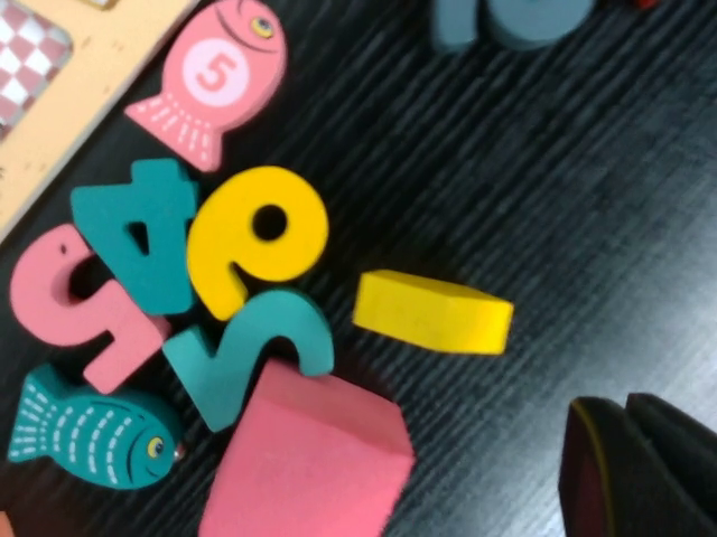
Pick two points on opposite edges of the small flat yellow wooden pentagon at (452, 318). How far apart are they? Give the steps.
Physical size ≈ 3.5 cm
Opposite edges: (356, 298), (508, 331)
Size in pixels = √((508 − 356)² + (331 − 298)²) = 156 px
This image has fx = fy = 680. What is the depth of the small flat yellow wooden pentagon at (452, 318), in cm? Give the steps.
Distance from the camera = focal length × physical size / size in pixels = 680 × 3.5 / 156 = 15.3 cm
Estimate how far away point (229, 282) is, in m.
0.164
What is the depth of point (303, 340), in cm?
16.5
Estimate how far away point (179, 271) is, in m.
0.163
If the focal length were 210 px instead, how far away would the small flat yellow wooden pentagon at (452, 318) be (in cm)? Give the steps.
Distance from the camera = focal length × physical size / size in pixels = 210 × 3.5 / 156 = 4.7 cm
